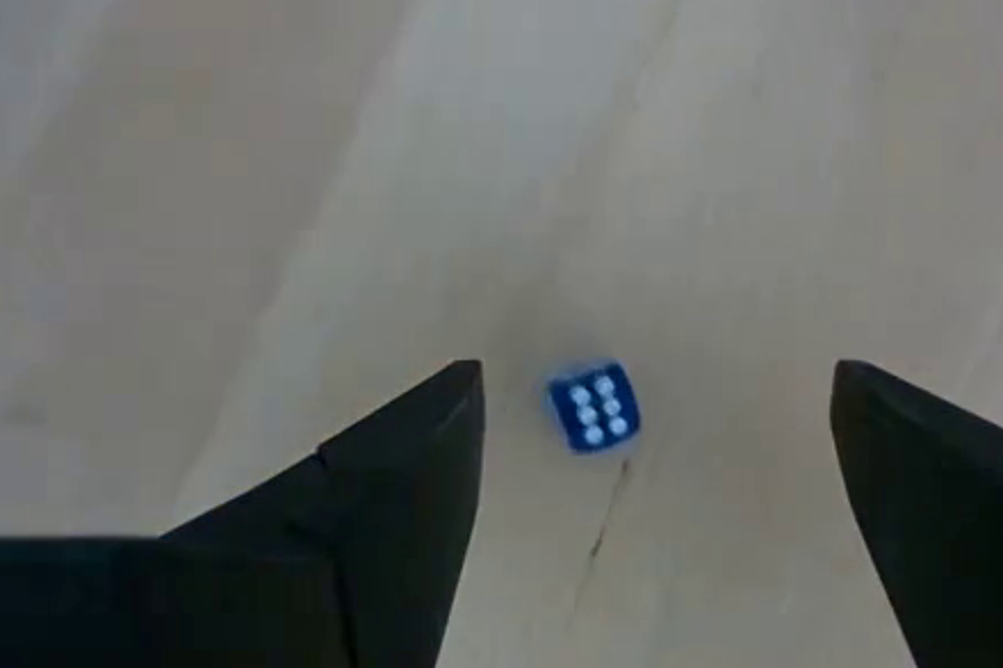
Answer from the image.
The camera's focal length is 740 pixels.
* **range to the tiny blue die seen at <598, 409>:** 14.7 centimetres
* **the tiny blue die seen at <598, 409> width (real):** 1.5 centimetres
